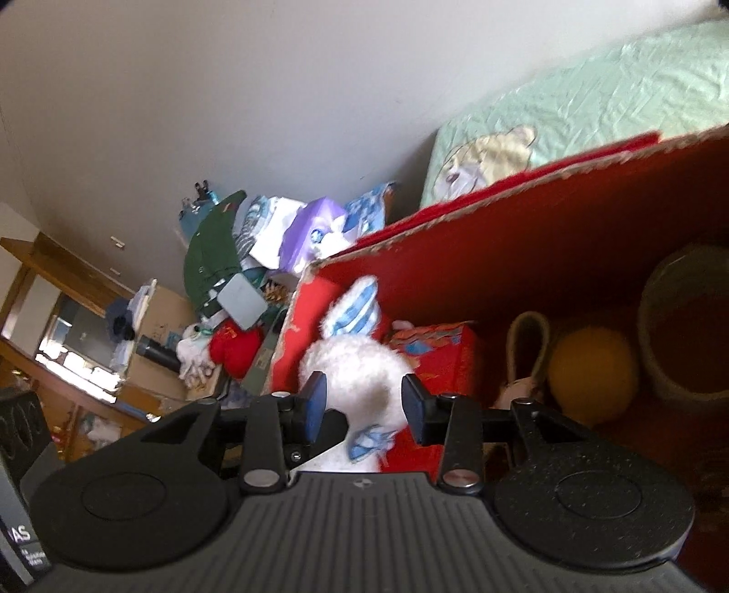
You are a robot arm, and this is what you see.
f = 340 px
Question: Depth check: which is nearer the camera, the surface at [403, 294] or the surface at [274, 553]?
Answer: surface at [274, 553]

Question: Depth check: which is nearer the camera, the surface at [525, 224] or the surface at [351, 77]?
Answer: surface at [525, 224]

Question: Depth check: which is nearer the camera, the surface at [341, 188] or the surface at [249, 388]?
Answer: surface at [249, 388]

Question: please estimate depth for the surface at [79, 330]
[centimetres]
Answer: 278.3

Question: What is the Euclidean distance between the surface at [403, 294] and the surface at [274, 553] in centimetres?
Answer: 20.9

